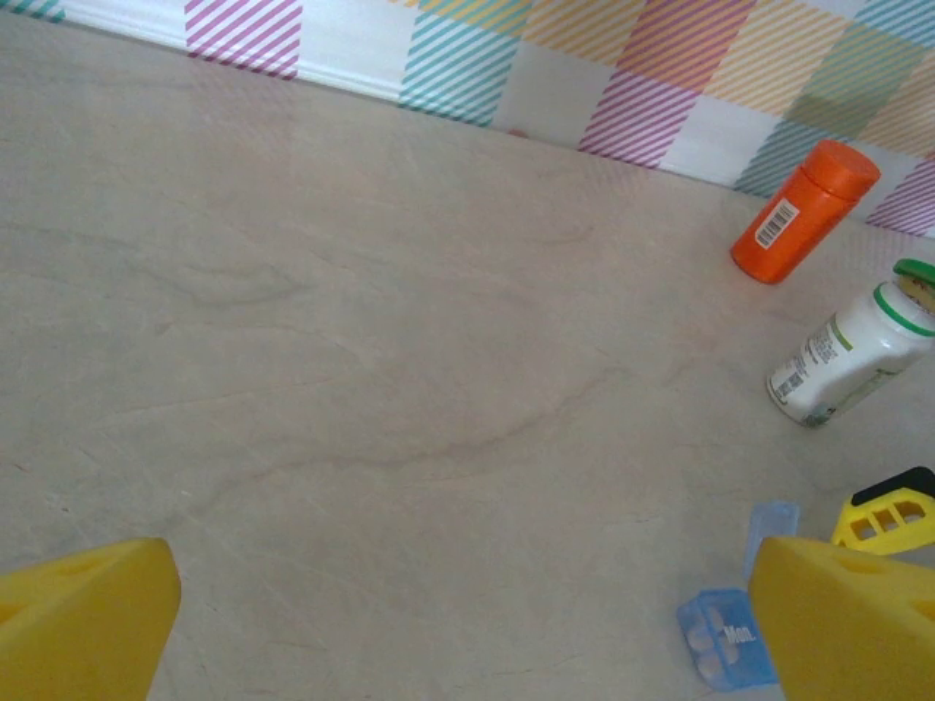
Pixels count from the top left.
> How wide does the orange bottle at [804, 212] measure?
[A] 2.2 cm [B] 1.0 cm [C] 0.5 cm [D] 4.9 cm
[D] 4.9 cm
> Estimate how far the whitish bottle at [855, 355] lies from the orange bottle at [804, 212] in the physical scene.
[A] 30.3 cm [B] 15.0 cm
[B] 15.0 cm
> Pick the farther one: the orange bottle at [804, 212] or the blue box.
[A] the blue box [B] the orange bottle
[B] the orange bottle
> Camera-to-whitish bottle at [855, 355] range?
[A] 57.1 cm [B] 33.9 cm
[B] 33.9 cm
